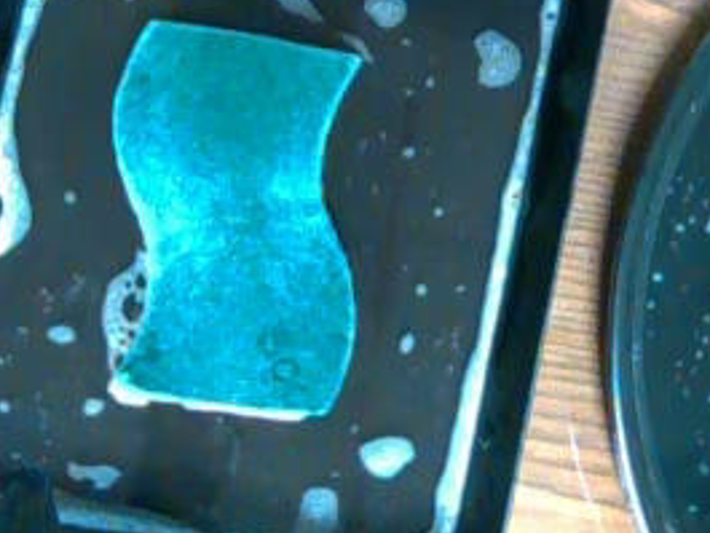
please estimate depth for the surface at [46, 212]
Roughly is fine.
28 centimetres
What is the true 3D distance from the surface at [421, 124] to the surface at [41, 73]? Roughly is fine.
12 centimetres
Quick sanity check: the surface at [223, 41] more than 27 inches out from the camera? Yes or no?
No
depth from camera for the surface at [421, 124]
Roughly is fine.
30 centimetres
